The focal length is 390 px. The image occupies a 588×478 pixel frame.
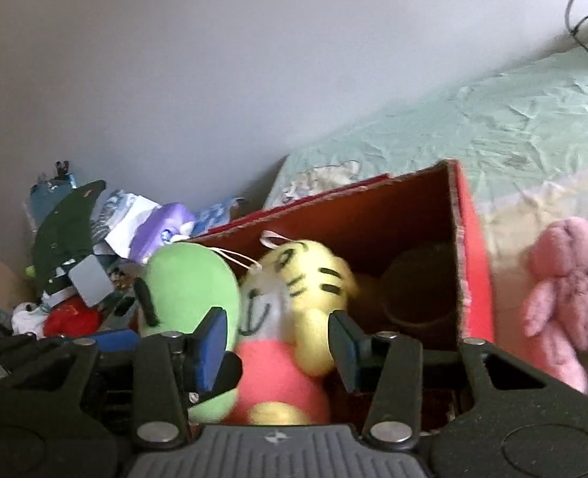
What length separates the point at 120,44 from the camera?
0.630 m

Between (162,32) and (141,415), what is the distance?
2.307 feet

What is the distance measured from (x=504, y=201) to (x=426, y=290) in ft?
0.510

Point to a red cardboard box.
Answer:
(473, 246)

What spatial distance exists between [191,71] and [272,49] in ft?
0.529

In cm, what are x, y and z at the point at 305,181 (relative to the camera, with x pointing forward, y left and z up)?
(63.4, -1.8, 9.2)

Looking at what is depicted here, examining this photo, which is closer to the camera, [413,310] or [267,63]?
[413,310]

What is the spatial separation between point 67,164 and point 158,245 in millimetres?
416

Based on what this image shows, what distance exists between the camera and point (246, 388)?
0.813 ft

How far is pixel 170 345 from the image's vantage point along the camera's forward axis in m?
0.092

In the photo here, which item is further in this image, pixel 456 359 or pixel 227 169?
pixel 227 169

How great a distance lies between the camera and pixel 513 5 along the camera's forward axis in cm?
45.9

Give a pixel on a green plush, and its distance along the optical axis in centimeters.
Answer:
(188, 284), 25.6 centimeters

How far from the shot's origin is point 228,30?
0.590 metres

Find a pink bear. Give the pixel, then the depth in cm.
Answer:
[582, 294], 21.3 cm

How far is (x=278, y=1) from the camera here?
0.542 meters

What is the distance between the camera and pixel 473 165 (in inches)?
17.10

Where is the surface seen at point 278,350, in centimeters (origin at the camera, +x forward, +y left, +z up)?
(26.1, 1.0, -7.5)

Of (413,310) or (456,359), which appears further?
(413,310)

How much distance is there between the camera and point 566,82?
0.422m
